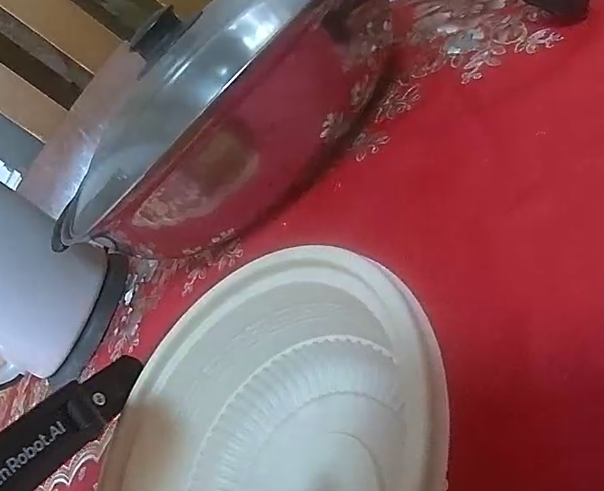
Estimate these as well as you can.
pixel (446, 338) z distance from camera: 16.3 cm
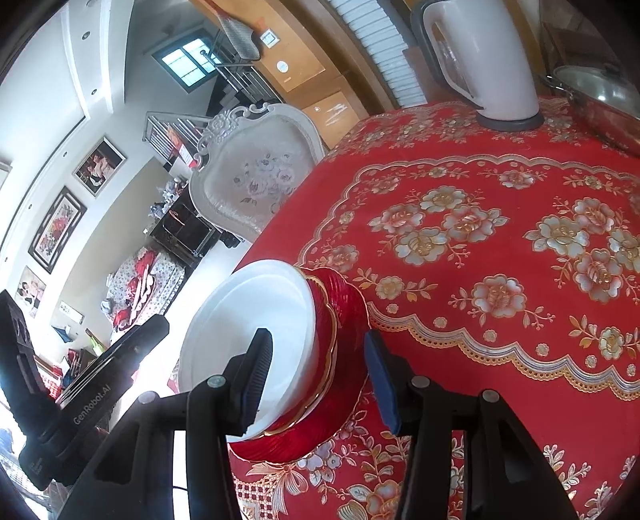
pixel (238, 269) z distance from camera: 48.0 cm
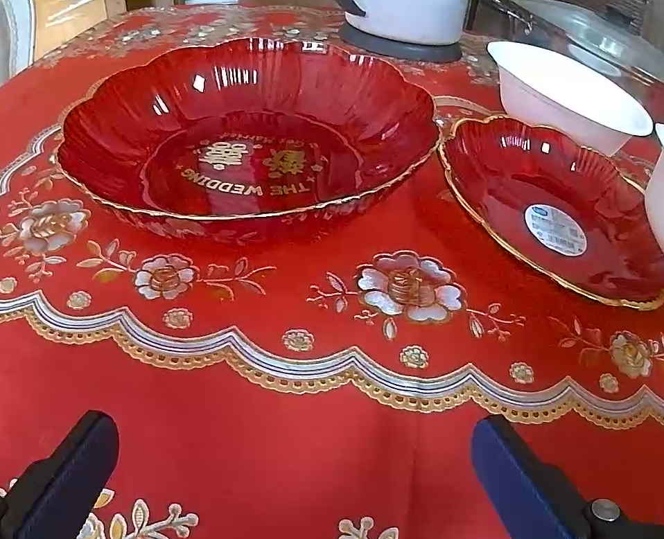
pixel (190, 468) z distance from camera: 13.0 cm
